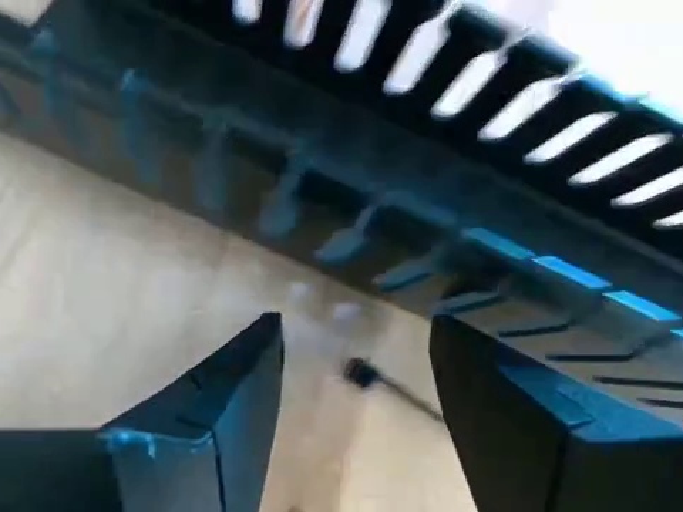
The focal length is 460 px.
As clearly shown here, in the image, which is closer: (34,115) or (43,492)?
(43,492)

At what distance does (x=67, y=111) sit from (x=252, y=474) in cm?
7.5

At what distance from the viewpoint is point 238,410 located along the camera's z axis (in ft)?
0.206

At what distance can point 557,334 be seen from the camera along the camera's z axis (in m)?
0.095

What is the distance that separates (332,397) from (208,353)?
3.2 centimetres

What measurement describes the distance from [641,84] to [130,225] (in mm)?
177

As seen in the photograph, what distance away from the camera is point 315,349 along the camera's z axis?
0.114 m

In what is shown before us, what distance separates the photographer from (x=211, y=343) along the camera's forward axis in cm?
10.7

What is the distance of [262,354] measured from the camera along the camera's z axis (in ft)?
0.257

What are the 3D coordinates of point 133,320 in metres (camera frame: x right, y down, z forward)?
(-0.048, 0.015, 0.104)

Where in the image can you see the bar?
(431,157)

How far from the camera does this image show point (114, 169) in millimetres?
105

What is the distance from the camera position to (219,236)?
11.4 centimetres

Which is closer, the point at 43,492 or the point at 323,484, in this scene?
the point at 43,492

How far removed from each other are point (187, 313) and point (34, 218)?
42 millimetres

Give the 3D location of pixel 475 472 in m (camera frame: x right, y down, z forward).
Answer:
(0.024, 0.039, 0.083)

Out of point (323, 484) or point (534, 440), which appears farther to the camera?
point (323, 484)

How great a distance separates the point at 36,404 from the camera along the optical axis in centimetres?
9.5
